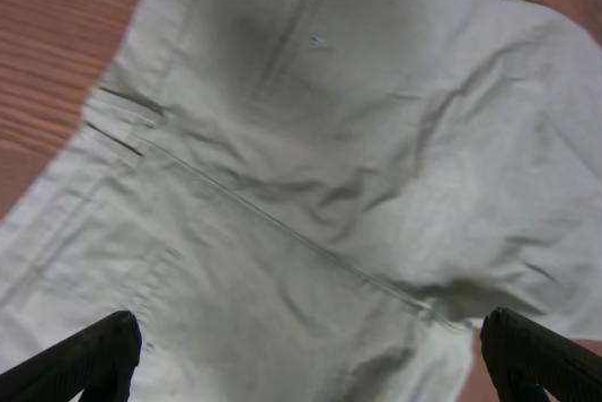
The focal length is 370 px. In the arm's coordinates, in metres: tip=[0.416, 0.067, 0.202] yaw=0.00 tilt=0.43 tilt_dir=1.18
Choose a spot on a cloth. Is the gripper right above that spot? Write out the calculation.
Cloth: pixel (357, 168)
Spot straight below the gripper: (265, 224)
Gap right in the image ~ 0.078 m
Gap up in the image ~ 0.047 m
Image right, in the arm's axes = (cos(yaw), sin(yaw)) = (cos(0.00), sin(0.00)) = (1.000, 0.000)
Image up, in the arm's axes = (-sin(yaw), cos(yaw)) = (0.000, 1.000)
Move = gap right * image right + gap up * image up = 0.078 * (1.000, 0.000) + 0.047 * (0.000, 1.000) = (0.078, 0.047) m
Goal = tip + move = (0.416, 0.067) + (0.078, 0.047) = (0.494, 0.114) m
Length of the move = sqrt(0.078**2 + 0.047**2) = 0.091 m
Lined up (within 0.02 m)? 0.091 >= 0.02, so no
